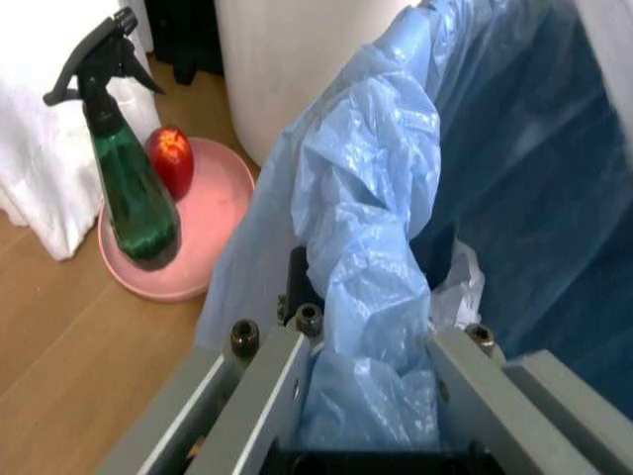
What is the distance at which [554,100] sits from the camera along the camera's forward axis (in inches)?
6.81

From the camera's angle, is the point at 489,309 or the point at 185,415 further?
the point at 489,309

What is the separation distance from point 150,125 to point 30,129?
0.453 feet

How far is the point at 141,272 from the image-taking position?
41.4 cm

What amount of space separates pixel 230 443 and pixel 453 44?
157mm

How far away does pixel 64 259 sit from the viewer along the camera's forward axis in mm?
420

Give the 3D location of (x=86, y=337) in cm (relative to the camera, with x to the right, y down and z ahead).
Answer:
(-27.4, 9.1, 38.2)

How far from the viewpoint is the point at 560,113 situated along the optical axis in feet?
0.575

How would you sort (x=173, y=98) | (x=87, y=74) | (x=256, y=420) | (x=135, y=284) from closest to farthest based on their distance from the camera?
(x=256, y=420), (x=87, y=74), (x=135, y=284), (x=173, y=98)

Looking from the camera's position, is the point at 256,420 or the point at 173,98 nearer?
the point at 256,420

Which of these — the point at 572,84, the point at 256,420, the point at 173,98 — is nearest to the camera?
the point at 256,420

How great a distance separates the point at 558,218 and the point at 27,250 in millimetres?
581

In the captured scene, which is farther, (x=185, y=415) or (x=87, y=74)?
(x=87, y=74)

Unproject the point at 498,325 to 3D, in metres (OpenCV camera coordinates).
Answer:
(0.139, 0.049, 0.237)

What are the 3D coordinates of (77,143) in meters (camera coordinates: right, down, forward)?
(-0.291, -0.087, 0.390)

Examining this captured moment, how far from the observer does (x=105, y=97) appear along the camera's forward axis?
0.292 m

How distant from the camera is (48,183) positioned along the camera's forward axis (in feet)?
1.212

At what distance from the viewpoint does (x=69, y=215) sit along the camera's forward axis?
40.0cm

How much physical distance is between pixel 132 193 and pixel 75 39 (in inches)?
5.16

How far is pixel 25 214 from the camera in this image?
0.356 m

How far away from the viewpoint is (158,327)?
0.395 meters

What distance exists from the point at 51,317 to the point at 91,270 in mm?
58

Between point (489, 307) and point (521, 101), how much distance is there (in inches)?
4.53
